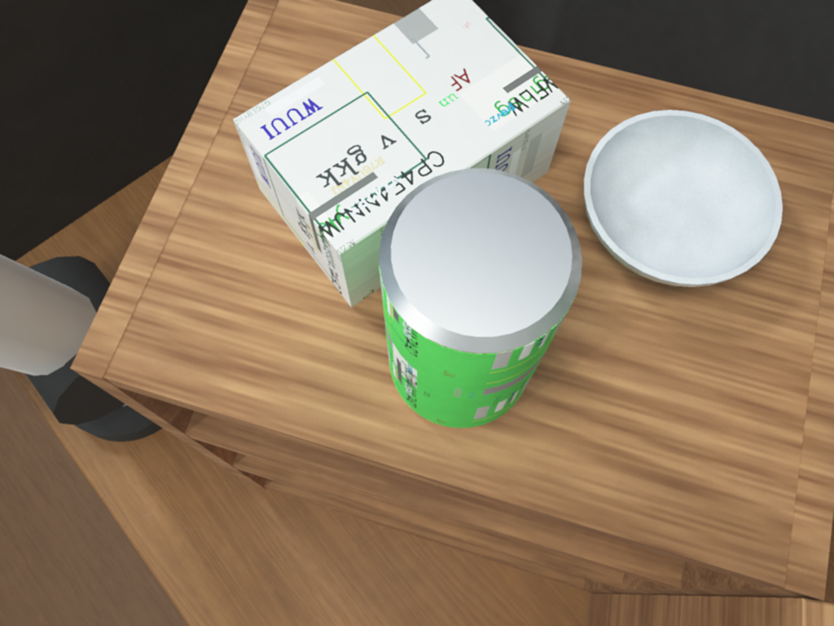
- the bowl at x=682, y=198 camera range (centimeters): 38
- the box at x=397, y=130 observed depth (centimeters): 32
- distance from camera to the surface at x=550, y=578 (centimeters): 70
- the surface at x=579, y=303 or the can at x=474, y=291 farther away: surface at x=579, y=303
